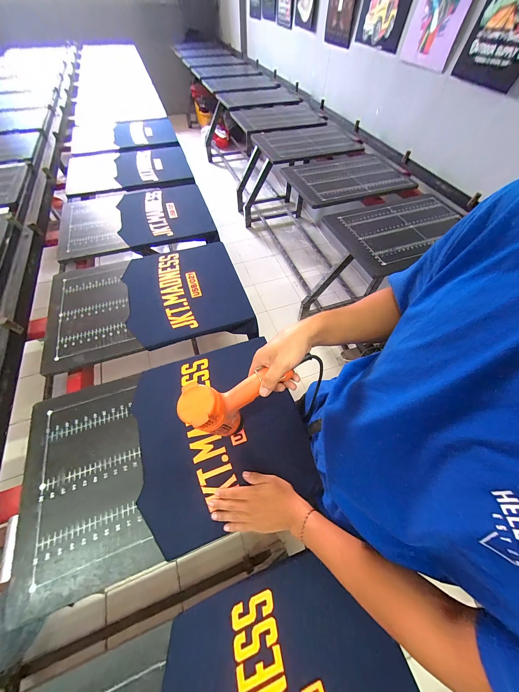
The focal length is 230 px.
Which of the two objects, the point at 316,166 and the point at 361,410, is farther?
the point at 316,166

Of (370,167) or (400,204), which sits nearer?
(400,204)

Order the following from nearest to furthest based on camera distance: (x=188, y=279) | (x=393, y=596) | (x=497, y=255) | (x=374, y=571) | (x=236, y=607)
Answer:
(x=497, y=255) → (x=393, y=596) → (x=374, y=571) → (x=236, y=607) → (x=188, y=279)

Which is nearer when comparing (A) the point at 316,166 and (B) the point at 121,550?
(B) the point at 121,550

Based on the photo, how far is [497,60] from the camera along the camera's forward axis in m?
0.929

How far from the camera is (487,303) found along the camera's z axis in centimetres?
20.6

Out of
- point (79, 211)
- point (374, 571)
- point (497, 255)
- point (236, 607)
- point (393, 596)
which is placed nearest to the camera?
point (497, 255)

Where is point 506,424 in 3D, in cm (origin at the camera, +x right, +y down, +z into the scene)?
(18.7, 5.9, 17.5)

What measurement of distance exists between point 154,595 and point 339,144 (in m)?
2.652

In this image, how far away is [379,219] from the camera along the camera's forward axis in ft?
3.407

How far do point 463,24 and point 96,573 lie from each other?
2.269 metres

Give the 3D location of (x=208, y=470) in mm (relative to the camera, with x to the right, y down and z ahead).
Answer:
(-110, 269, 501)

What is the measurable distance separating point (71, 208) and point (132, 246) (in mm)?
415

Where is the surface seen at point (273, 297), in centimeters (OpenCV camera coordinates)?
(12.9, -44.4, 210.1)

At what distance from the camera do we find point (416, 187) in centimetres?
118.4

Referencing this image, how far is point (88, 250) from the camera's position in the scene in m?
0.919

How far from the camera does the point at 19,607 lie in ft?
1.271

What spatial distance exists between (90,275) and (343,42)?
246.7cm

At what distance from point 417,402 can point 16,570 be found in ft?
2.317

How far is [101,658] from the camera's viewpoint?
366 millimetres

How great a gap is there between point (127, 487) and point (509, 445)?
0.596m

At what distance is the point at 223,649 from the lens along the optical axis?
379 millimetres

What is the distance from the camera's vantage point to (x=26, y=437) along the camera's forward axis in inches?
21.15
